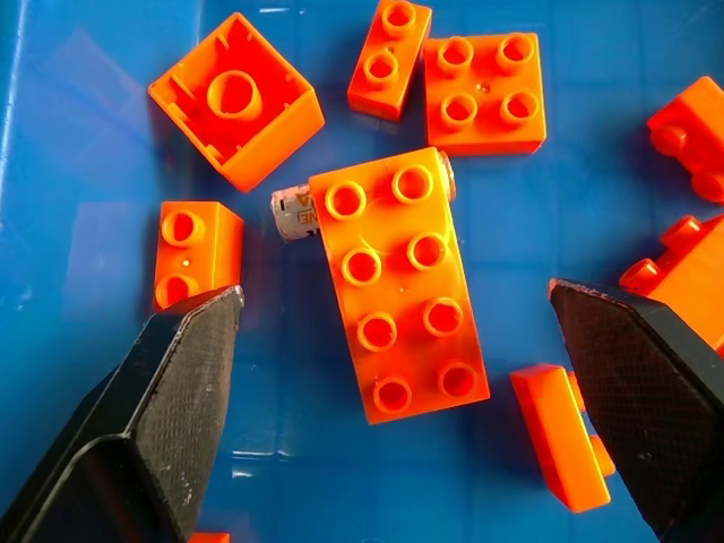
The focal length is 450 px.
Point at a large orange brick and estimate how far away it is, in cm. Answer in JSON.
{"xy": [403, 283], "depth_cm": 10.1}
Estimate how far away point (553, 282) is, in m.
0.101
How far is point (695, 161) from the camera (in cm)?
11.5
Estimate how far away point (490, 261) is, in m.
0.119
